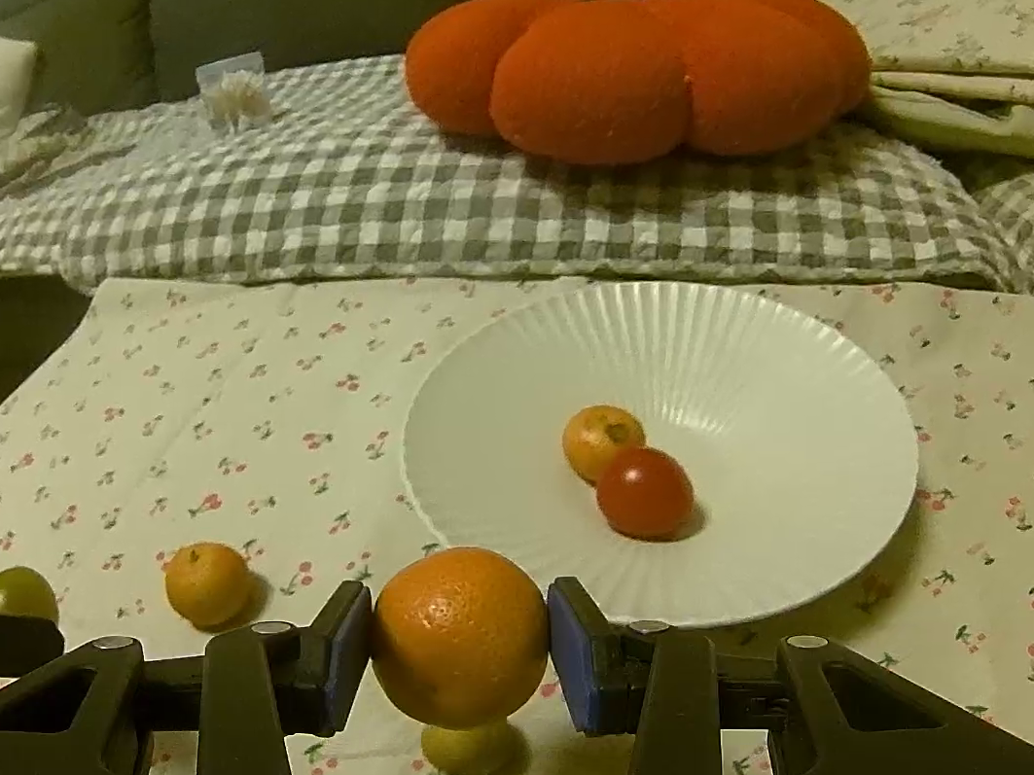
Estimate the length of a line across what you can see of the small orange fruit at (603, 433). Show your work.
Real span ≈ 3.4 cm
Endpoints: (568, 463), (630, 412)
Apparent span = √((630 − 568)² + (463 − 412)²) = 80 px
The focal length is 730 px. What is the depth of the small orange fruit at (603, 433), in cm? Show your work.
Distance = focal length × real span ÷ apparent span = 730 × 3.4 ÷ 80 = 31.0 cm
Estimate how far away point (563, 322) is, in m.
0.36
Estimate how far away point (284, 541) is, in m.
0.32
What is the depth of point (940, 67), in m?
0.46
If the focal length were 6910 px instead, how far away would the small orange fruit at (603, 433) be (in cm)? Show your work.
Distance = focal length × real span ÷ apparent span = 6910 × 3.4 ÷ 80 = 293.7 cm
